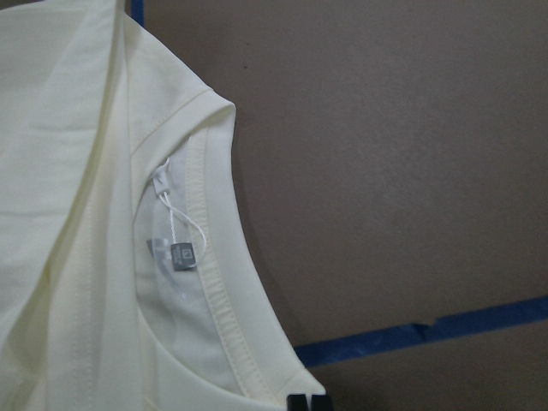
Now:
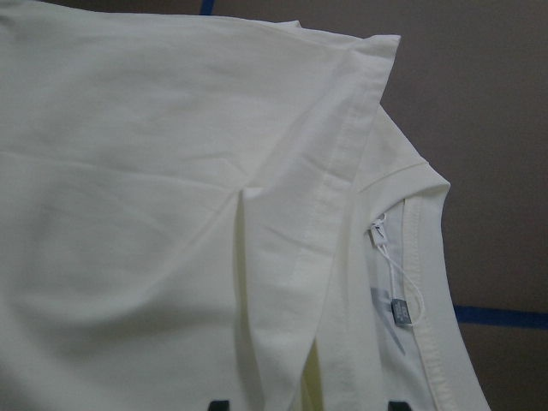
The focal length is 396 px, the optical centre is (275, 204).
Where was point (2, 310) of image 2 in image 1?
out of view
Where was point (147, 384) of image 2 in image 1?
out of view
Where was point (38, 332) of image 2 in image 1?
out of view
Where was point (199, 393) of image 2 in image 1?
out of view
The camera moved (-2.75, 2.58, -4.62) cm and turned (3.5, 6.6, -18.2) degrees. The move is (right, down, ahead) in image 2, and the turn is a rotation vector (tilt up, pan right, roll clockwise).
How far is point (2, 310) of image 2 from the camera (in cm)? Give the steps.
In image 1: out of view, so can't triangulate
Depth ≈ 19.6 cm
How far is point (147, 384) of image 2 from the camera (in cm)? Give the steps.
In image 1: out of view, so can't triangulate
Depth ≈ 18.8 cm
